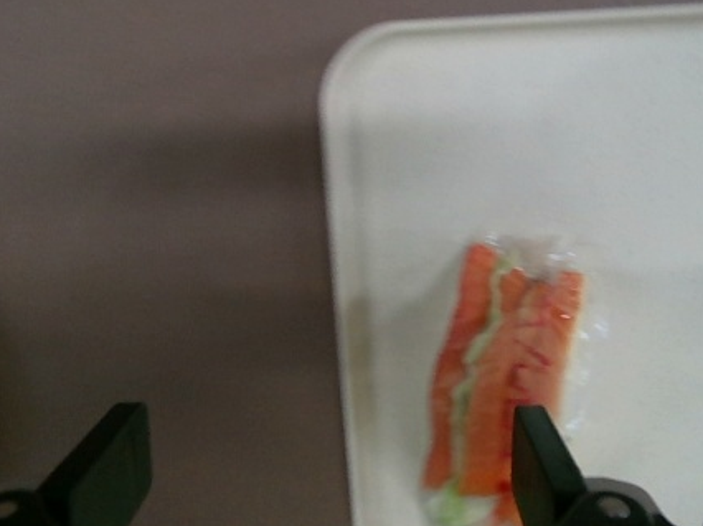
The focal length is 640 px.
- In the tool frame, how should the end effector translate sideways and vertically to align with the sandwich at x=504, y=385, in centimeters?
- Move 5.5 cm to the right and 2.0 cm down.
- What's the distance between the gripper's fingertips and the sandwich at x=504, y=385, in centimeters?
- I estimate 8.4 cm.
